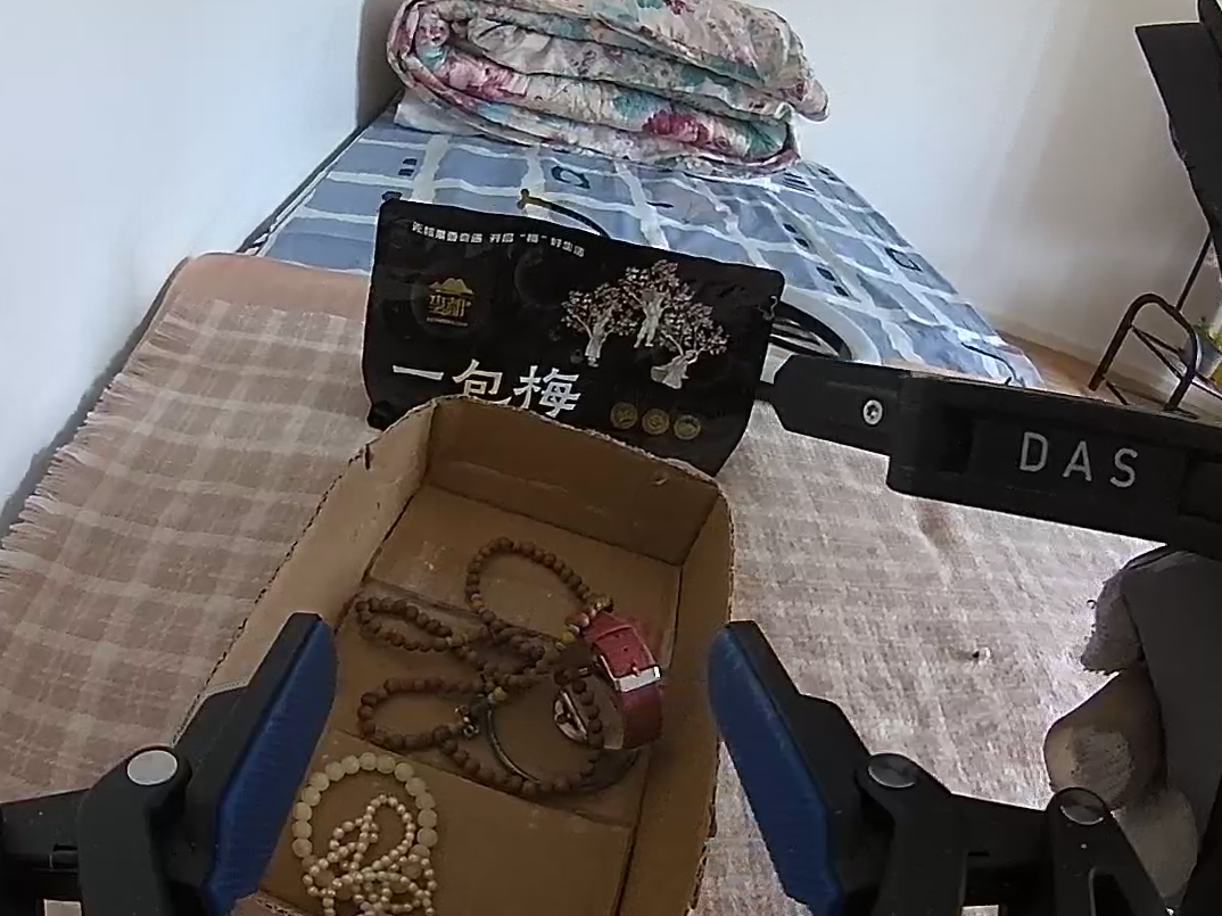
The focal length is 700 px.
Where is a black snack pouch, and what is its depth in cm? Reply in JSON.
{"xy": [637, 345], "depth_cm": 40.6}
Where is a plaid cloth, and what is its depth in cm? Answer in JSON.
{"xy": [941, 622], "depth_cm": 37.6}
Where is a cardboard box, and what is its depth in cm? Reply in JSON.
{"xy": [561, 899], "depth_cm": 22.9}
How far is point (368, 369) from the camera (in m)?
0.409
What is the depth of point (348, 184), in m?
0.847
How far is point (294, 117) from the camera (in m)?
0.763
